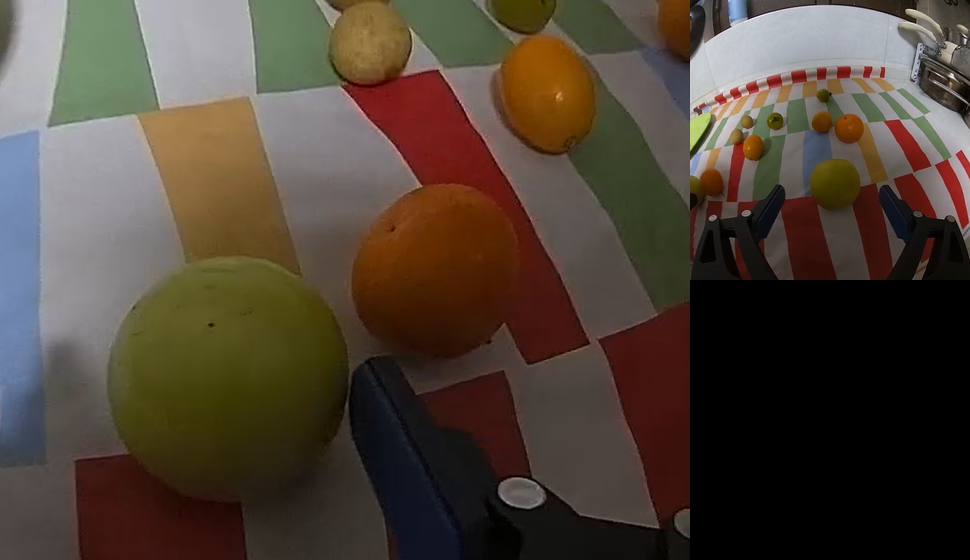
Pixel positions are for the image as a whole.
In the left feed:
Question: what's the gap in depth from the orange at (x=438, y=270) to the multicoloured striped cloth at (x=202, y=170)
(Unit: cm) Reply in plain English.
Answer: The additional distance from the camera to the multicoloured striped cloth at (x=202, y=170), beyond the orange at (x=438, y=270), is 4.7 centimetres.

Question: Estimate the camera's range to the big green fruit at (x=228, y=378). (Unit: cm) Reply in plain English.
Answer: The distance between the lens and the big green fruit at (x=228, y=378) is 10.4 centimetres.

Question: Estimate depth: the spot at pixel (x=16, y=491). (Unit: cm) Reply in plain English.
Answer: From the look of it, the spot at pixel (x=16, y=491) is 12.7 centimetres from the camera.

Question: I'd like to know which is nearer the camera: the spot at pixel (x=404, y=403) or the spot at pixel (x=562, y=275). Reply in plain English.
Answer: Between the spot at pixel (x=404, y=403) and the spot at pixel (x=562, y=275), the lens is nearest to the spot at pixel (x=404, y=403).

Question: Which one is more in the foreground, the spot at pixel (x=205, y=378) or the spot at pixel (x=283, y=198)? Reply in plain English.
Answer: Of the spot at pixel (x=205, y=378) and the spot at pixel (x=283, y=198), nearest the camera position is the spot at pixel (x=205, y=378).

